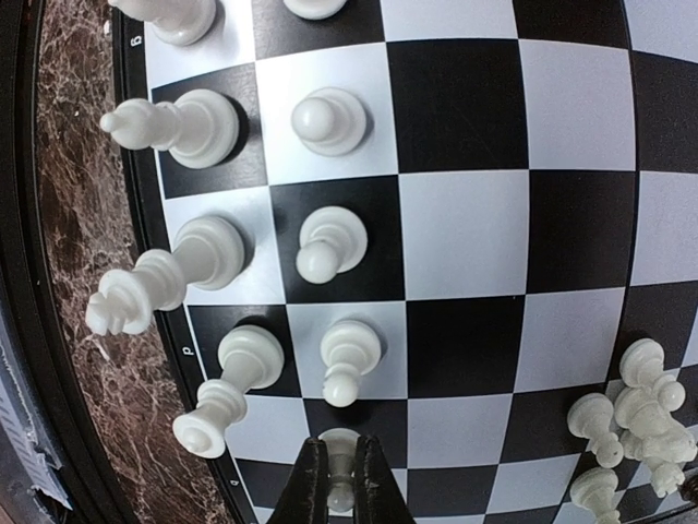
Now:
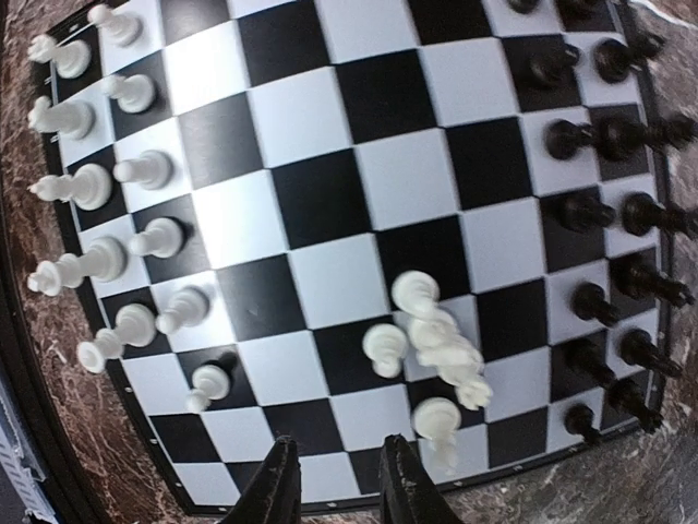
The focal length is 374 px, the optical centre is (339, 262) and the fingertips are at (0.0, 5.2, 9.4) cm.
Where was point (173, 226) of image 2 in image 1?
[359, 225]
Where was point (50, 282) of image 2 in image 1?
[131, 315]
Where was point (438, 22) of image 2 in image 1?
out of view
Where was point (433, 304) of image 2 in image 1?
[665, 384]
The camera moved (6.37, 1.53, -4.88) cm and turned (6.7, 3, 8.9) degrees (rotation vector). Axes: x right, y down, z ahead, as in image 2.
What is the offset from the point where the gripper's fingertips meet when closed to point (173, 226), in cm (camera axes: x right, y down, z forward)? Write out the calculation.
Same point in image 1: (359, 225)
Lens distortion: small
Corrected for the turn = (359, 225) rotated by (-6.7, -3, -8.9) degrees = (337, 268)
Shift in x = 337 − 173 = 164 px
Pixels from centre = 337 − 339 = -2 px
Depth = (focal length × move right − pixels from centre × move ahead) / shift = (374 × 6.37 − (-2) × (-4.88)) / 164 = (2382.38 − 9.76) / 164 = 2372.62 / 164 = 14.5 cm
Right of the camera ≈ -6.9 cm
Down from the camera ≈ -1.5 cm
Offset = (right, down, depth) − fingertips = (-6.9, -1.5, 14.5) − (0.0, 5.2, 9.4) = (-6.9, -6.7, 5.1) cm
Is that point where the fingertips would close? no
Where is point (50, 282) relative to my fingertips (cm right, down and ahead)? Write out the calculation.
Same point in image 1: (131, 315)
Lens distortion: large, but it mostly cancels out here
Corrected for the turn = (131, 315) rotated by (-6.7, -3, -8.9) degrees = (113, 398)
Shift in y = 398 − 282 = 116 px
Pixels from centre = 398 − 262 = 136 px
Depth = (focal length × move down − pixels from centre × move ahead) / shift = (374 × 1.53 − 136 × (-4.88)) / 116 = (572.22 − (-663.68)) / 116 = 1235.9 / 116 = 10.7 cm
Right of the camera ≈ -10.4 cm
Down from the camera ≈ 0.7 cm
Offset = (right, down, depth) − fingertips = (-10.4, 0.7, 10.7) − (0.0, 5.2, 9.4) = (-10.4, -4.5, 1.3) cm
Is that point where the fingertips would close? no
